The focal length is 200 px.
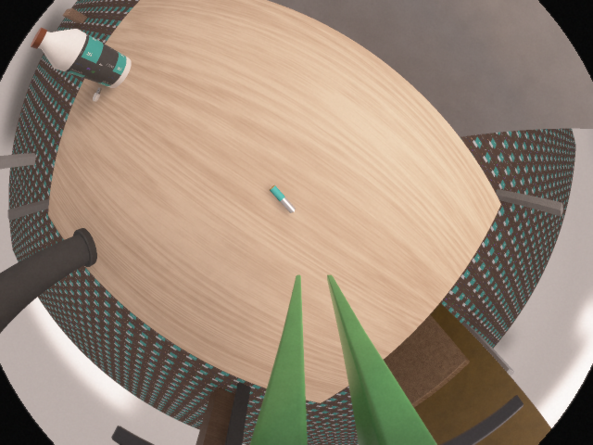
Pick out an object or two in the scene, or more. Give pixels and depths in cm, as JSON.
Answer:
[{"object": "battery", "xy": [282, 198], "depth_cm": 27.2}]

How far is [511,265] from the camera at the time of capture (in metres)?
1.359

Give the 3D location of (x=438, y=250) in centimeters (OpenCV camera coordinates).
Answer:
(26.1, 5.2, 31.0)

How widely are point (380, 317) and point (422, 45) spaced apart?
2.211ft

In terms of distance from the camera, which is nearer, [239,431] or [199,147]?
[199,147]

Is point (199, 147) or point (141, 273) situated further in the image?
point (141, 273)

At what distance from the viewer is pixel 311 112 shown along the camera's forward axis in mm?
255

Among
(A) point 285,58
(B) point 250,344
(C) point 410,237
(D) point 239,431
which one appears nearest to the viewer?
(A) point 285,58

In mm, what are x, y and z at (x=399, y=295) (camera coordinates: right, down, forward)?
(191, 134, 328)

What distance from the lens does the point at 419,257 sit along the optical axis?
0.311 m

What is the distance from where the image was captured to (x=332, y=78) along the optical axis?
0.242 m

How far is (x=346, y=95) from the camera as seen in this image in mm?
249

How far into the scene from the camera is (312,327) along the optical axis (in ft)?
1.107

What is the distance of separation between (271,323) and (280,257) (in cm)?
13.2

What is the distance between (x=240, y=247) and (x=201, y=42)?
1.149ft

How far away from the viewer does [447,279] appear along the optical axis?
0.326 meters

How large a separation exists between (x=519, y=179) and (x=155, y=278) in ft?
8.839

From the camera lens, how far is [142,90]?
9.03 inches
